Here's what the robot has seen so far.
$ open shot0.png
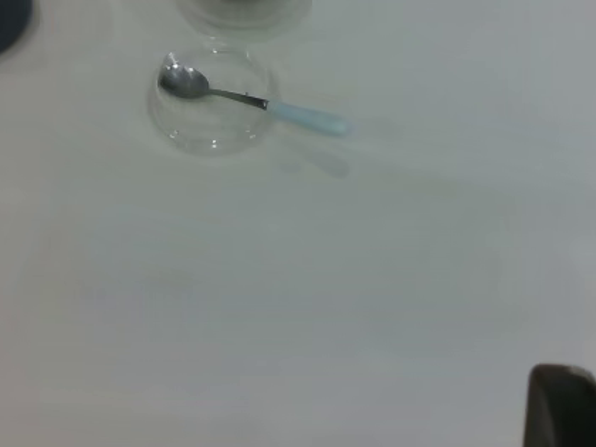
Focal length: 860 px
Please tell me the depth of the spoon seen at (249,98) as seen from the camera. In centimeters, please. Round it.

57cm

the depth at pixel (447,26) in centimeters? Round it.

61cm

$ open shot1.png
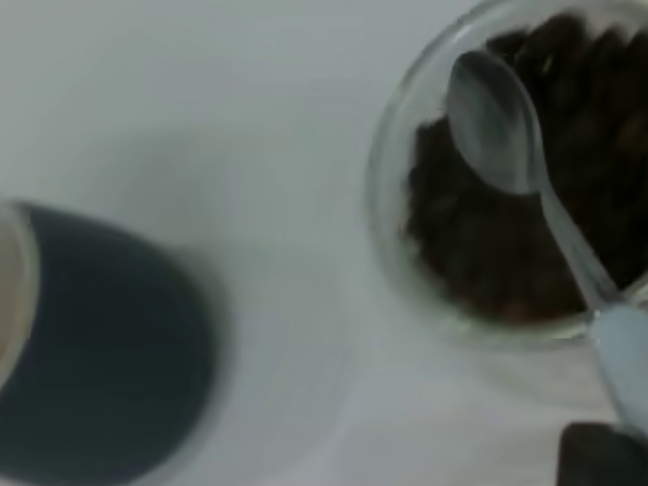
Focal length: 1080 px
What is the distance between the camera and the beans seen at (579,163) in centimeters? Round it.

25cm

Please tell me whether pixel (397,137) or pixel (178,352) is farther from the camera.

pixel (178,352)

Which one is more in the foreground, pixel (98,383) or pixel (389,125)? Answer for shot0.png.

pixel (98,383)

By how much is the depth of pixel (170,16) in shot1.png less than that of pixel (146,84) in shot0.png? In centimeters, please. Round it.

13cm

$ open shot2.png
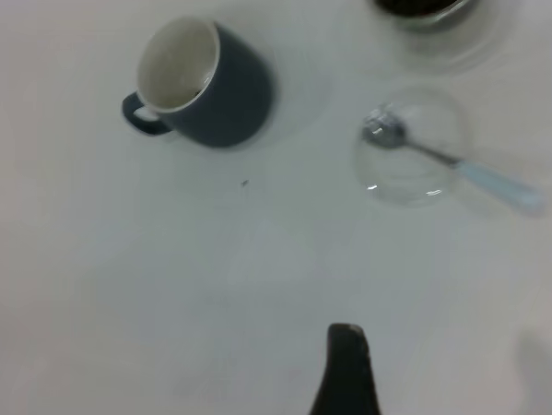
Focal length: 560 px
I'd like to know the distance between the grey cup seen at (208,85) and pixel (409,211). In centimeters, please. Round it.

17cm

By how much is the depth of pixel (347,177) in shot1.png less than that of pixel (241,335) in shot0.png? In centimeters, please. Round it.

12cm

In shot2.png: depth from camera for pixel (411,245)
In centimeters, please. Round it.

41cm

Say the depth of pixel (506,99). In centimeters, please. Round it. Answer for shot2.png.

40cm

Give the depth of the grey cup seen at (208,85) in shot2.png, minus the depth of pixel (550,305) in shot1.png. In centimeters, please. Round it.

17cm

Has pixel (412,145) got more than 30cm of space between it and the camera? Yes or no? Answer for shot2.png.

yes

